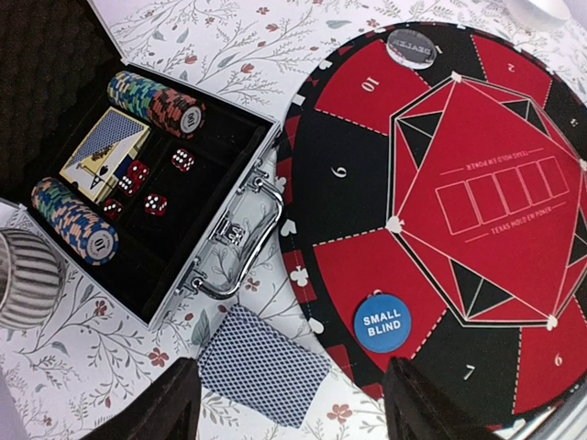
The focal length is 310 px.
The answer for where the case near x=196, y=249 is vertically in the image relative to the blue round button is up.
from the camera's view, the blue round button is, relative to the case near x=196, y=249, on the right.
